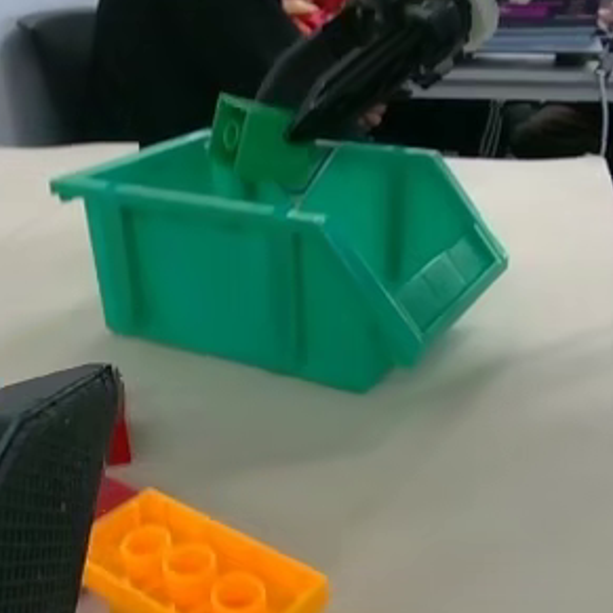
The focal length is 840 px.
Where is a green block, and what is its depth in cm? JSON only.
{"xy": [306, 260], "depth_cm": 34.5}
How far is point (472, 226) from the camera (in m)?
0.42
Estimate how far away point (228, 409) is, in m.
0.37
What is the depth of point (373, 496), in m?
0.31
